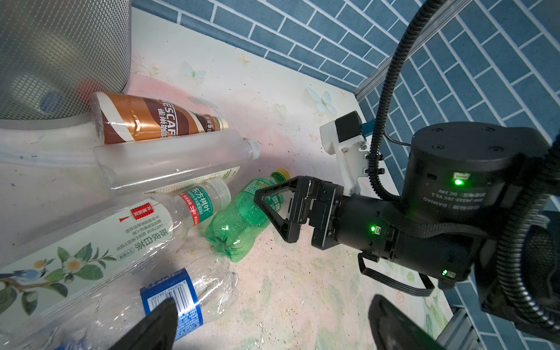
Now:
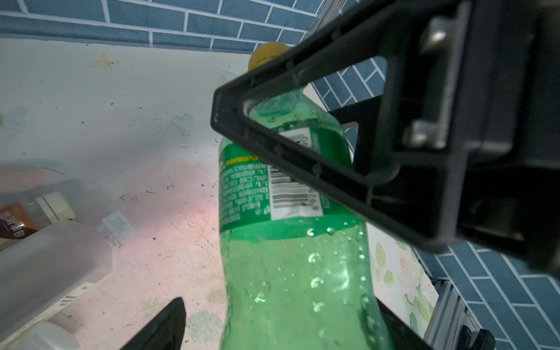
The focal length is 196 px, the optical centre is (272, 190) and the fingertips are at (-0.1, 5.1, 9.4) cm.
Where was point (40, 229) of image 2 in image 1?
[216, 132]
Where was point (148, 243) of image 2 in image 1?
[256, 171]
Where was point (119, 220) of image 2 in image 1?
[256, 144]
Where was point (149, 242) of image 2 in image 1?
[256, 171]
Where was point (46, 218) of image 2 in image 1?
[219, 128]
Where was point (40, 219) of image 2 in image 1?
[217, 127]
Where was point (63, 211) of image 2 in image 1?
[227, 128]
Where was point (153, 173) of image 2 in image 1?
[262, 133]
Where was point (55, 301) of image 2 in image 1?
[225, 169]
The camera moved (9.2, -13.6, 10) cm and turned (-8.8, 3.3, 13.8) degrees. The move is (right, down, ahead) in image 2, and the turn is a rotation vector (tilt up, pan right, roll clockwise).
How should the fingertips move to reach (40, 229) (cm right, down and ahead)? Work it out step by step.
In image 1: (216, 132)
Lens distortion: small
Without the rotation = (216, 132) rotated by (8.8, -3.3, -13.8) degrees = (183, 114)
Shift in x = 183 − 40 = 143 px
Pixels from centre = 183 − 272 = -89 px
Depth = (focal length × move right − pixels from centre × move ahead) / shift = (196 × 9.2 − (-89) × 10) / 143 = (1803.2 − (-890)) / 143 = 2693.2 / 143 = 18.8 cm
Right of the camera ≈ -22.3 cm
Down from the camera ≈ 3.3 cm
From the fingertips = (right, down, depth) − fingertips = (-22.3, 3.3, 18.8) − (-0.1, 5.1, 9.4) = (-22.2, -1.8, 9.4) cm
Would closing now pinch that exact spot? no
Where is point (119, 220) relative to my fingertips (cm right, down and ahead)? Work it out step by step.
In image 1: (256, 144)
Lens distortion: small
Without the rotation = (256, 144) rotated by (8.8, -3.3, -13.8) degrees = (229, 118)
Shift in x = 229 − 119 = 110 px
Pixels from centre = 229 − 272 = -43 px
Depth = (focal length × move right − pixels from centre × move ahead) / shift = (196 × 9.2 − (-43) × 10) / 110 = (1803.2 − (-430)) / 110 = 2233.2 / 110 = 20.3 cm
Right of the camera ≈ -15.9 cm
Down from the camera ≈ 2.8 cm
From the fingertips = (right, down, depth) − fingertips = (-15.9, 2.8, 20.3) − (-0.1, 5.1, 9.4) = (-15.8, -2.3, 10.9) cm
Would closing now pinch that exact spot? no
